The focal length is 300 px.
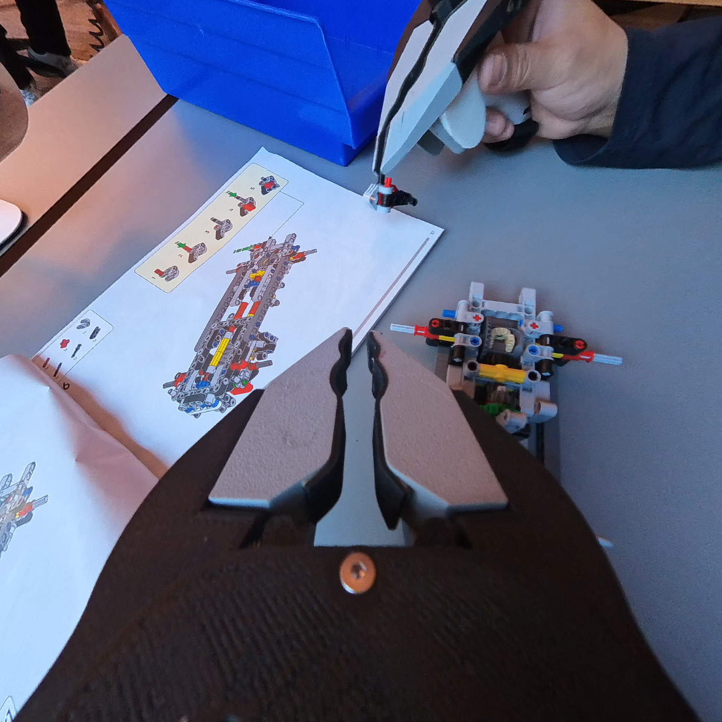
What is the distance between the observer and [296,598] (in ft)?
0.154

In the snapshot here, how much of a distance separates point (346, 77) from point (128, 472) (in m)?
0.430

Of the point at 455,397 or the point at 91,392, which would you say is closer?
the point at 455,397

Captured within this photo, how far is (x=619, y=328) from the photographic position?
204mm

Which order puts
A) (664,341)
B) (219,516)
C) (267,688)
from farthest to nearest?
(664,341), (219,516), (267,688)

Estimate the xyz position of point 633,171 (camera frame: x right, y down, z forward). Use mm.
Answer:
(234, -163, 260)

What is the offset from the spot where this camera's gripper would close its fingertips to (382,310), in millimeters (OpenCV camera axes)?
(16, -21, 65)

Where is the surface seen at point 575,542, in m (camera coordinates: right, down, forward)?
(0.041, 0.034, 0.058)

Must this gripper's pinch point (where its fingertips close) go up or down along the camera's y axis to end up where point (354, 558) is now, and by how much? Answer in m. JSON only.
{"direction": "down", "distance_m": 0.049}

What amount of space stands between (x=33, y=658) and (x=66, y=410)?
118 mm

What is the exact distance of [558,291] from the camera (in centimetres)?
21.8

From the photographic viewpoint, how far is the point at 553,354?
0.589 ft

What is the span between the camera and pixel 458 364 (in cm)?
18.1

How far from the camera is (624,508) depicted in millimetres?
162

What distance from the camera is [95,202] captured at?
0.938 ft

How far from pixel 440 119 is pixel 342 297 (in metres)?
0.130

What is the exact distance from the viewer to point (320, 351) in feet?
0.375

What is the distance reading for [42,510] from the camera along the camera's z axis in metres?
0.154

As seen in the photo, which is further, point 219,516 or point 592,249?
point 592,249

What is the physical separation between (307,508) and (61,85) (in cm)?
60.4

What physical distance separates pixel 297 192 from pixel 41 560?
29.2 centimetres

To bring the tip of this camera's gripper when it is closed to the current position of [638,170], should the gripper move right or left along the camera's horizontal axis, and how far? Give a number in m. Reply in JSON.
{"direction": "right", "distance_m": 0.239}

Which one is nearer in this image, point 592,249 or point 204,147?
point 592,249

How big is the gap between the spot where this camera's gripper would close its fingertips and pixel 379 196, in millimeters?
115

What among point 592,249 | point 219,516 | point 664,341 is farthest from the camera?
point 592,249

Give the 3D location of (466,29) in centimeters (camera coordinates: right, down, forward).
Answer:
(5.9, -18.5, 16.9)

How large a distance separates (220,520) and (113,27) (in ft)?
9.256
